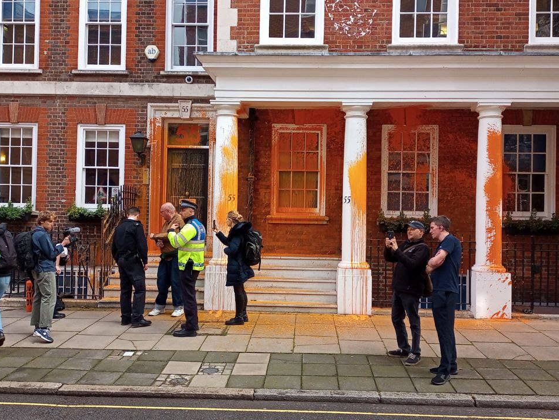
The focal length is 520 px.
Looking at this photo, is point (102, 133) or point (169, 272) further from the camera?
point (102, 133)

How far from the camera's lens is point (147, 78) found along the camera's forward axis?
11628mm

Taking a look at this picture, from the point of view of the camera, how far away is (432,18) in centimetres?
1000

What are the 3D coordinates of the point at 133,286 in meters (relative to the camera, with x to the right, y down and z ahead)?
(-2.49, 1.29, 8.82)

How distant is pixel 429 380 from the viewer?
608 centimetres

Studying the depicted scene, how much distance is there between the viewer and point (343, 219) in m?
9.53

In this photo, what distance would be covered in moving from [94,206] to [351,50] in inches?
257

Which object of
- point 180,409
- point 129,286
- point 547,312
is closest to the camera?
point 180,409

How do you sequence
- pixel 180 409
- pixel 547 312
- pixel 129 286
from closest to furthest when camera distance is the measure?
1. pixel 180 409
2. pixel 129 286
3. pixel 547 312

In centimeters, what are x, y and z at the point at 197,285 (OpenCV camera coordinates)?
(-162, 148, 1023)

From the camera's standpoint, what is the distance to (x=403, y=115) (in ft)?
37.8

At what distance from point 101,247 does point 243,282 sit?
3.97m

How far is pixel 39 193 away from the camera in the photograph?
11686 mm

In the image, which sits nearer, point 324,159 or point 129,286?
point 129,286

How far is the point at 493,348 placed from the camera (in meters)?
7.47

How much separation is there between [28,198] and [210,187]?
14.0ft

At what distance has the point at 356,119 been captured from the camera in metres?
9.54

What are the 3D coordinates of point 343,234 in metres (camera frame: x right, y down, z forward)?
(1.17, 0.44, 9.57)

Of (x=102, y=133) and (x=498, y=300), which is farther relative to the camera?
(x=102, y=133)

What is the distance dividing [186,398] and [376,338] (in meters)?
3.40

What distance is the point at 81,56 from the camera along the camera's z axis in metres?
11.7

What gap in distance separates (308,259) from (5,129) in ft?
24.9

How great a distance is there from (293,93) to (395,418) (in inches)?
242
